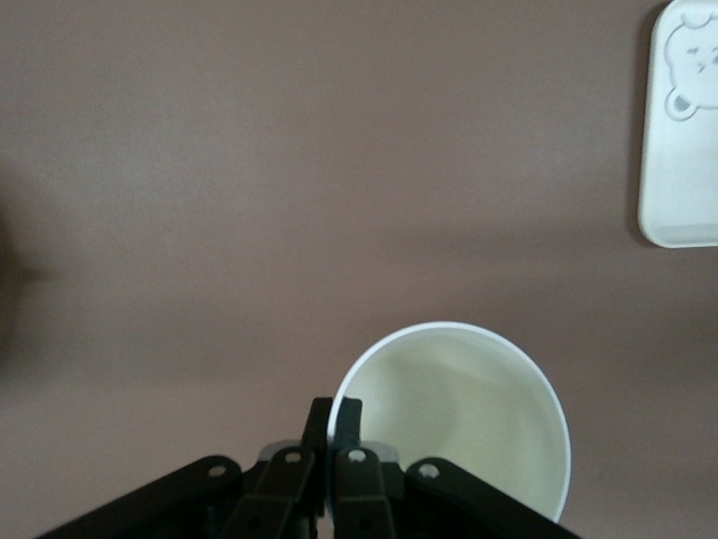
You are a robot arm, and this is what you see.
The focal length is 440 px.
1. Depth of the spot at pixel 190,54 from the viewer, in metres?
Approximately 0.365 metres.
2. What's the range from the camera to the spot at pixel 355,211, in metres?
Approximately 0.395 metres.
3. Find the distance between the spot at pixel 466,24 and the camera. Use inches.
Approximately 14.8 inches.
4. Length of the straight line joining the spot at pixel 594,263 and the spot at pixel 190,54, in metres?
Approximately 0.412 metres.
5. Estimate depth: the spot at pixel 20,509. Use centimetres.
Approximately 42.1 centimetres.
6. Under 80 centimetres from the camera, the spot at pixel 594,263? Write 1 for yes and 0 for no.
1
